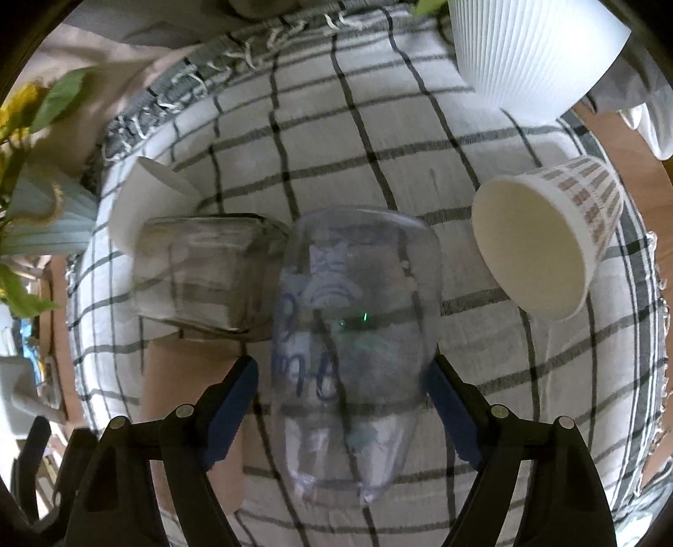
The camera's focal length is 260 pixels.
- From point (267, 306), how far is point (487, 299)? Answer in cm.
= 12
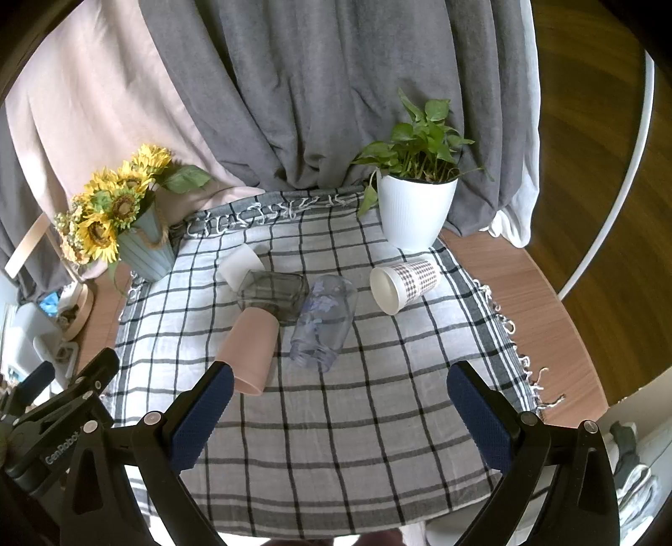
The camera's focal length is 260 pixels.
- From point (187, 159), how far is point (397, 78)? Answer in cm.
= 44
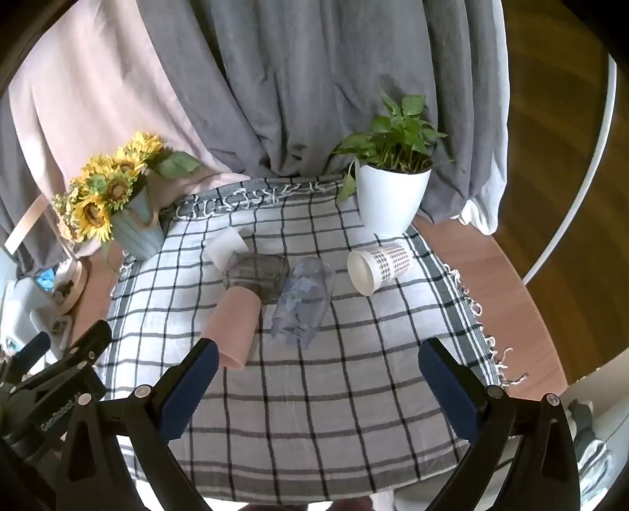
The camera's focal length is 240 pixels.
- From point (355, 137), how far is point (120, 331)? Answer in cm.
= 56
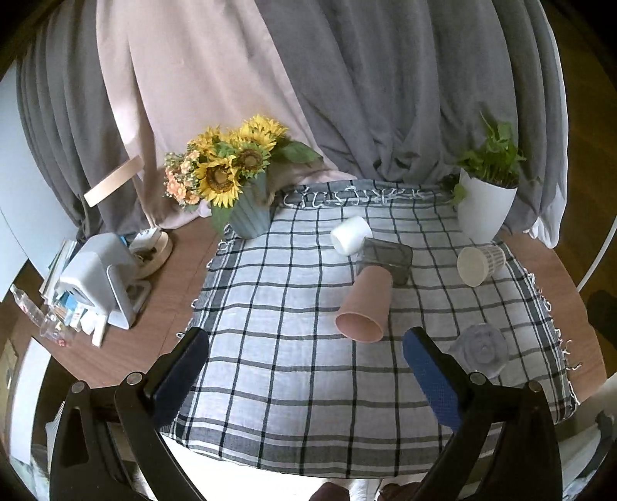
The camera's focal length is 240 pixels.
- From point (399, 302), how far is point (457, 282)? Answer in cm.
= 13
